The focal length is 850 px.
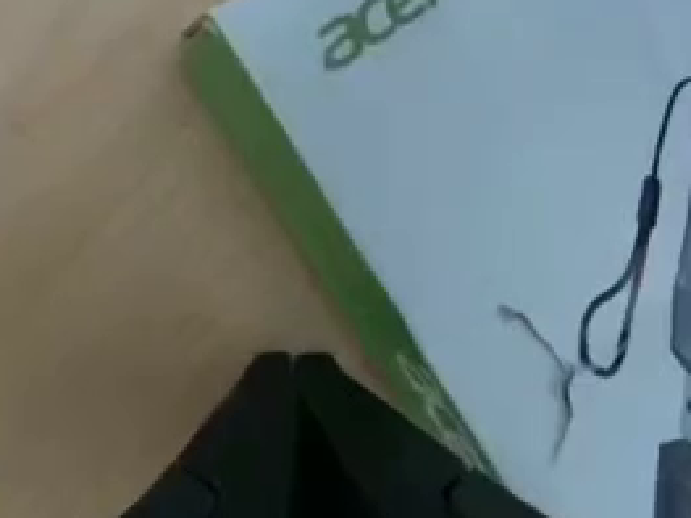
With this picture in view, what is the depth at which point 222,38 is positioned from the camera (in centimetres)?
8.5

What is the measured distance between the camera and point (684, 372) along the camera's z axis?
110 mm

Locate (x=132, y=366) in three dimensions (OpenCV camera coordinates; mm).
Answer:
(-22, 11, 86)

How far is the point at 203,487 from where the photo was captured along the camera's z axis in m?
0.069

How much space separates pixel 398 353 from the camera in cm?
9.8

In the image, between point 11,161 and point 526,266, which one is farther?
point 526,266

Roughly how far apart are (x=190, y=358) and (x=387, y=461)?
24mm

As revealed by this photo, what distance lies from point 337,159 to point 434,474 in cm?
3.4

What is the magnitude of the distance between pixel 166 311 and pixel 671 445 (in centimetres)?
6.3

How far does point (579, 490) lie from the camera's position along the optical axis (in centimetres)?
10.5

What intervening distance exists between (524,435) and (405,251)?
26 millimetres

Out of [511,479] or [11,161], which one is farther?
[511,479]

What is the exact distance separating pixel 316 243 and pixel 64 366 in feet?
0.099

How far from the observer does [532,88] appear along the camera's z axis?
3.97 inches

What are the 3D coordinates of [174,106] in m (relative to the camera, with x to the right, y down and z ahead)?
(-0.018, -0.016, 0.087)

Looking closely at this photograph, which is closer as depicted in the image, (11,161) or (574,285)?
(11,161)

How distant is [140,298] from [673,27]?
7.0cm

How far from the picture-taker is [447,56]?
97mm

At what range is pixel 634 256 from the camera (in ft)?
0.350

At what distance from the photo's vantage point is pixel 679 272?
0.109 meters

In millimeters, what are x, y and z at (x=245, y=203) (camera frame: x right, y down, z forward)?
(-11, -6, 91)
